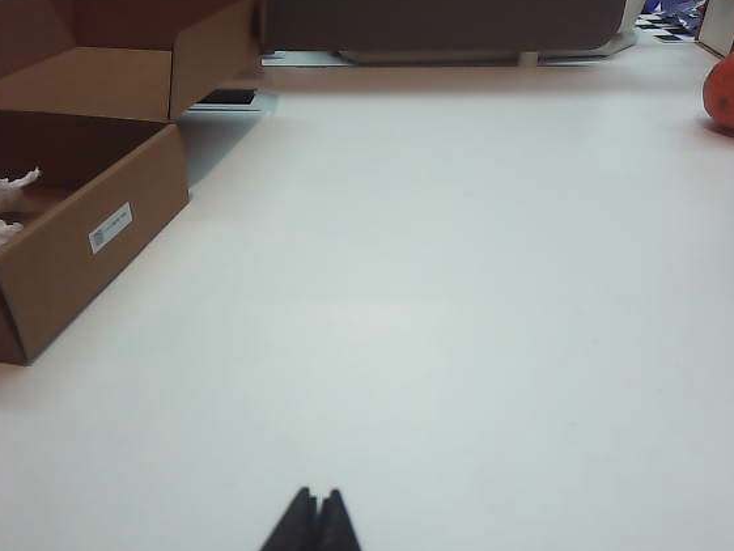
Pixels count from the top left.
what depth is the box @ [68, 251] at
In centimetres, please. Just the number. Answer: 32.4
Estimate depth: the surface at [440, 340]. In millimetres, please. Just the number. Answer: 320
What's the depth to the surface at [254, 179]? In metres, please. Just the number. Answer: 0.483
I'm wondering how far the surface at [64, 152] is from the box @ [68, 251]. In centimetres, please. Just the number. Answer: 16.2
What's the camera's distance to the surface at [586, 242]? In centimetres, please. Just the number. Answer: 39.9
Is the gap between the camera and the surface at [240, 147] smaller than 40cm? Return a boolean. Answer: false
